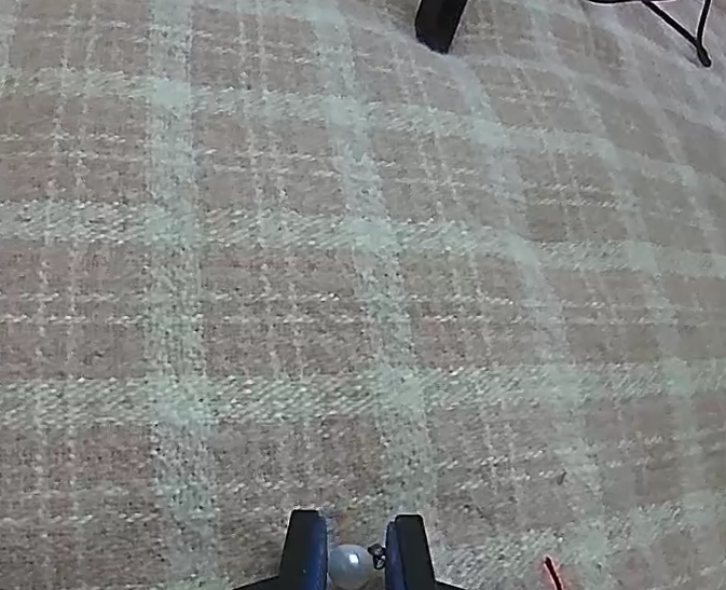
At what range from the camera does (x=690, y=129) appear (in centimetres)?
25.6

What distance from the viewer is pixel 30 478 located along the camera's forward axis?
107 millimetres

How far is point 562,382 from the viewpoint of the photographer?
164mm

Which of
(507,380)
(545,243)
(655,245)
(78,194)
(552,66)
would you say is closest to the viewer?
(78,194)

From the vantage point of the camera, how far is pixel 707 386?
0.614 feet

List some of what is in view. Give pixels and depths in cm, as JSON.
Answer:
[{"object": "pearl earring", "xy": [348, 566], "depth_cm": 11.9}, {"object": "plaid blanket", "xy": [25, 224], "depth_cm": 12.8}]

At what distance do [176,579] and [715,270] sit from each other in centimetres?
20.3

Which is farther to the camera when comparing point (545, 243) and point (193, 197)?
point (545, 243)

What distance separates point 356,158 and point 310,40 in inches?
1.74

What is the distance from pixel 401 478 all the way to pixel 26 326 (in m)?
0.083

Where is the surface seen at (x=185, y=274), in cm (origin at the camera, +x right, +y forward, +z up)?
(-3.8, 13.8, 0.5)

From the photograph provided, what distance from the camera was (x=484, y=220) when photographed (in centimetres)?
17.8

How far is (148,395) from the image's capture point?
12.3cm

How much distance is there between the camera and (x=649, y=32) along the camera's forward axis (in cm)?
28.5

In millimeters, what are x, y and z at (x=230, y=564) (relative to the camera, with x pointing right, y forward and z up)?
(-25, 115, -50)

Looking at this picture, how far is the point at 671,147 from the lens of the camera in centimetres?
24.1

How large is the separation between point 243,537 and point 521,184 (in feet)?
0.420

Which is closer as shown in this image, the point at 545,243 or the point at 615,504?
the point at 615,504
